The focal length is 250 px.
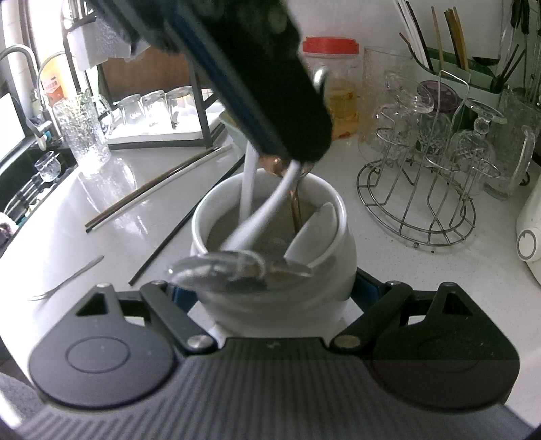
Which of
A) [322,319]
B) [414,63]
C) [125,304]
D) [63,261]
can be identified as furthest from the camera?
[414,63]

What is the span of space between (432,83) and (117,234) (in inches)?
16.73

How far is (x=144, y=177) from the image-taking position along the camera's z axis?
36.1 centimetres

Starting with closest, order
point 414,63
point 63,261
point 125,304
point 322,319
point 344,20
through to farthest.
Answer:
1. point 125,304
2. point 322,319
3. point 63,261
4. point 414,63
5. point 344,20

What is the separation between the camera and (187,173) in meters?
0.35

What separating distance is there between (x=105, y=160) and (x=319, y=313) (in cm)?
50.3

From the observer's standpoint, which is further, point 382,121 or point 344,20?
point 344,20

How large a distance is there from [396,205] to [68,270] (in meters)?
0.42

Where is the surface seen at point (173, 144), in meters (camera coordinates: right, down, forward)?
(-0.181, -0.116, 0.414)

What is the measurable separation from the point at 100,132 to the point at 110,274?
0.32 m

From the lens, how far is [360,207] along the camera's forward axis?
282mm

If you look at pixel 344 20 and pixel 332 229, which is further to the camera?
pixel 344 20

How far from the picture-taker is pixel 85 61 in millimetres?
316

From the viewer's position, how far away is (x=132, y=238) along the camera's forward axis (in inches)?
10.51

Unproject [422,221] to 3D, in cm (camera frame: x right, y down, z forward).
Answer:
(17.4, 1.5, 25.7)

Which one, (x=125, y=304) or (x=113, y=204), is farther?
(x=113, y=204)

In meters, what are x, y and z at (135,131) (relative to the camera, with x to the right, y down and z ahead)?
(-0.302, -0.168, 0.466)

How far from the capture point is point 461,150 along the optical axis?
24.1 cm

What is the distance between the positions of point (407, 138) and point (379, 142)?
0.13 meters

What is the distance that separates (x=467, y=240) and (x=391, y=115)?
0.577 ft

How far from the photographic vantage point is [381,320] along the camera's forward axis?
6.5 cm

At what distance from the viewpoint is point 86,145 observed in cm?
37.1

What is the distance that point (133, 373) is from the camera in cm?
3.9
